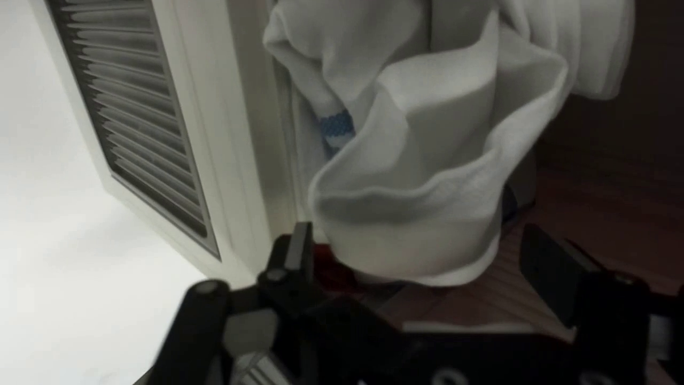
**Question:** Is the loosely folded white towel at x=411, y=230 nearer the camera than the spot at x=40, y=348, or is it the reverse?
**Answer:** The loosely folded white towel at x=411, y=230 is closer.

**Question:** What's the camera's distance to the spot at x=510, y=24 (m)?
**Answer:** It's roughly 0.143 m from the lens.

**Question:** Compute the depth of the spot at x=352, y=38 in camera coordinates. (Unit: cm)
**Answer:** The camera is 13.6 cm from the spot at x=352, y=38.

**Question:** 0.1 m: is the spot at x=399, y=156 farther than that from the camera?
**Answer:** yes

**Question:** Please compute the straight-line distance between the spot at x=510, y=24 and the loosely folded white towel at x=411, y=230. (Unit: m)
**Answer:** Around 0.084 m, point to point.

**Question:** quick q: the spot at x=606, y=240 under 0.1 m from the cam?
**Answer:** no

